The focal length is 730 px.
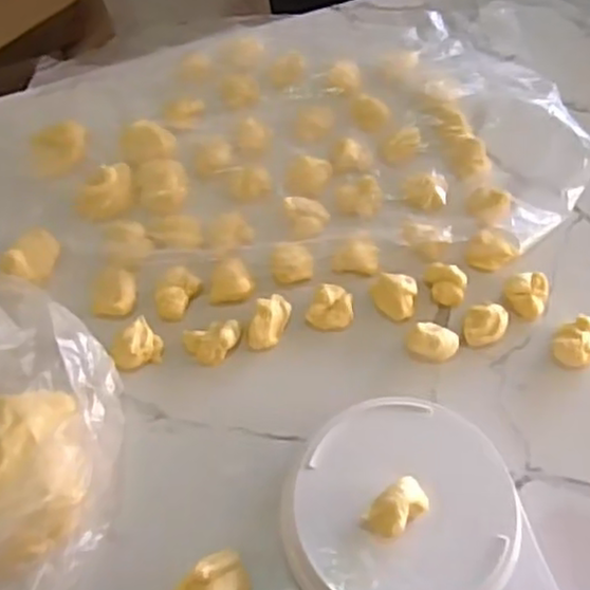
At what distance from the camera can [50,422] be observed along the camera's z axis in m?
0.448

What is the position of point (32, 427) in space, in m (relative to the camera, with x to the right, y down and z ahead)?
(-0.157, 0.079, 0.443)

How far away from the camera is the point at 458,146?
586 mm

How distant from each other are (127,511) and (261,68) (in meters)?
0.376

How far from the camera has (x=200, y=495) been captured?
18.59 inches

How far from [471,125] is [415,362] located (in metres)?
0.226

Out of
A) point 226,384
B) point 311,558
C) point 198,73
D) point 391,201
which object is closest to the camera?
point 311,558

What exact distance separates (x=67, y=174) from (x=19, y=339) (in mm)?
159

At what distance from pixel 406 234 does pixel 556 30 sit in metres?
0.290

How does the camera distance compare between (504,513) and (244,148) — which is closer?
(504,513)

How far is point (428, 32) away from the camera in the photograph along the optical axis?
2.207 ft

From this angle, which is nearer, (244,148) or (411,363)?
(411,363)

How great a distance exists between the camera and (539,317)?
52.3 cm

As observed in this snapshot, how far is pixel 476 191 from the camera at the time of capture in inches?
22.30

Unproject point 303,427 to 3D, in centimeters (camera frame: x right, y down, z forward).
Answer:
(0.6, 8.8, 49.0)

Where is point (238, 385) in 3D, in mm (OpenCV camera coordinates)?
(-39, 62, 505)

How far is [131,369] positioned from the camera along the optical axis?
495 millimetres

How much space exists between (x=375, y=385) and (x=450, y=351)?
56mm

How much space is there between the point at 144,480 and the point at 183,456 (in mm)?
28

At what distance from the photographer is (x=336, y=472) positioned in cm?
43.3

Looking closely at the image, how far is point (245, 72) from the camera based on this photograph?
24.47 inches

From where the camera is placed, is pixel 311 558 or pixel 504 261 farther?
pixel 504 261

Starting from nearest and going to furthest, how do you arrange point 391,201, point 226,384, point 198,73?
point 226,384
point 391,201
point 198,73
